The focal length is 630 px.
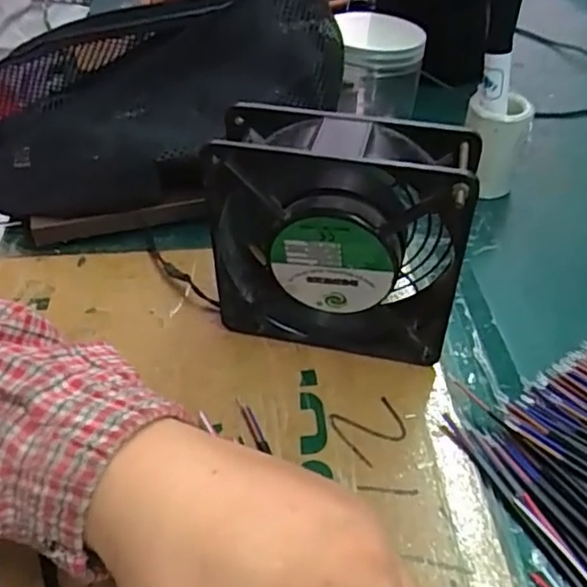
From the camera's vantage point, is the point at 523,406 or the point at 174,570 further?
the point at 523,406

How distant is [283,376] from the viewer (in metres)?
0.331

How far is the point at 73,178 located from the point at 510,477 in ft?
1.007

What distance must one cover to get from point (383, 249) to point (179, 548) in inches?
6.07

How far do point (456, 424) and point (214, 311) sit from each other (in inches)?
5.88

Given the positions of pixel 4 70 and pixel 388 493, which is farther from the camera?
pixel 4 70

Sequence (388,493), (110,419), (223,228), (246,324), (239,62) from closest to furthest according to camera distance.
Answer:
(110,419) < (388,493) < (223,228) < (246,324) < (239,62)

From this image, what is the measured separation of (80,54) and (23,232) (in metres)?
0.124

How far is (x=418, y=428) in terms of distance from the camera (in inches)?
12.04

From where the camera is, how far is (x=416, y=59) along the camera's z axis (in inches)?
18.25

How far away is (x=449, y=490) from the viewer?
11.18 inches

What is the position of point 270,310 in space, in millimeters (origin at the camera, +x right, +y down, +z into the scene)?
(-13, 9, 340)

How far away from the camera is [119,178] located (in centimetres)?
38.9

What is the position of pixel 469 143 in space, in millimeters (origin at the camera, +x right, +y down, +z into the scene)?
(77, -66, 276)

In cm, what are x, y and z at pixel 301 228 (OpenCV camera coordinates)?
(0.4, -3.0, 28.7)

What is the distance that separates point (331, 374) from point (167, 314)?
0.335 feet

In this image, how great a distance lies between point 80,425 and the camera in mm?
201

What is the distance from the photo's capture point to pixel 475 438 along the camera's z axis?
30.0cm

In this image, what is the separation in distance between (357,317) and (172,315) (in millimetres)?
106

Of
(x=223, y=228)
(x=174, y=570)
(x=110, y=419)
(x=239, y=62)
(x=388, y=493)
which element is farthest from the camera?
(x=239, y=62)

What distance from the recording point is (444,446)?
0.981ft

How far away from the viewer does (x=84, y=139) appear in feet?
1.282

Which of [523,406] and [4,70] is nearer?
[523,406]
